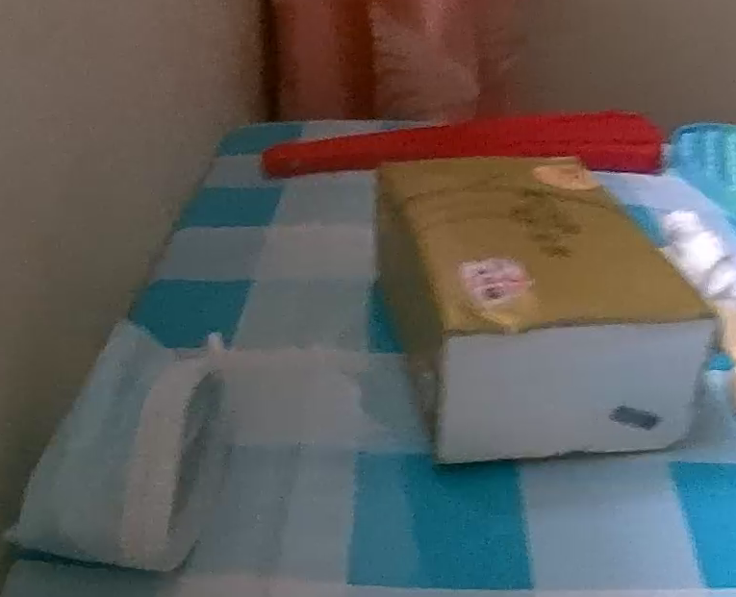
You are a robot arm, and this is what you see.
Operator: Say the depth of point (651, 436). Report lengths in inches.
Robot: 9.1 in
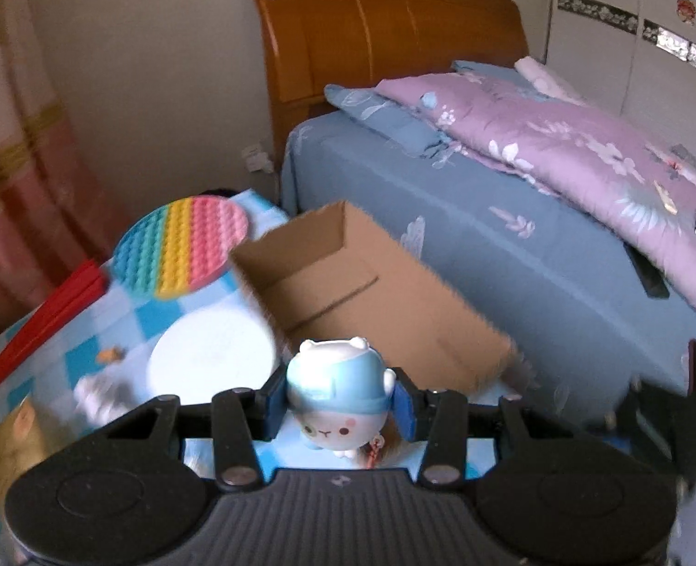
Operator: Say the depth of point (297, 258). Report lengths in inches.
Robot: 13.8 in
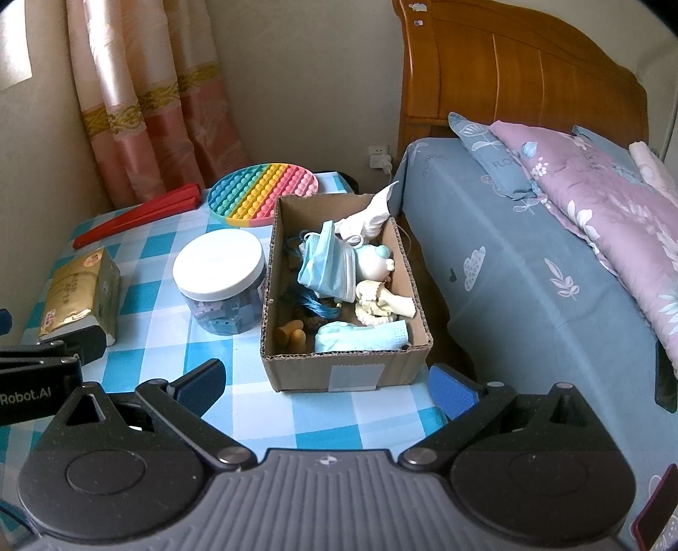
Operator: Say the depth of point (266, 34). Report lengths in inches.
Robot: 31.2 in
